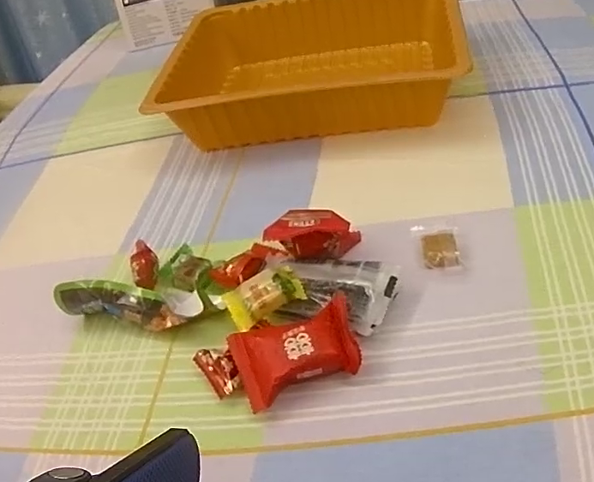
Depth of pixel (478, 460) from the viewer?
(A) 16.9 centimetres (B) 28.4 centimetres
B
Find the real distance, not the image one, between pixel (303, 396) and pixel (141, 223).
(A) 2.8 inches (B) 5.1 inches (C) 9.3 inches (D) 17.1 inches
C
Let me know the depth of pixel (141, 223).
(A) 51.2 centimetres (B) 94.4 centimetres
A
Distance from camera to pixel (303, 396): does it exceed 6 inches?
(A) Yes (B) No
A
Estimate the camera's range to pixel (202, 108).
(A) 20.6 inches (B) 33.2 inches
A
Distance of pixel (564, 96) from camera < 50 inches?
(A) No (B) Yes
B
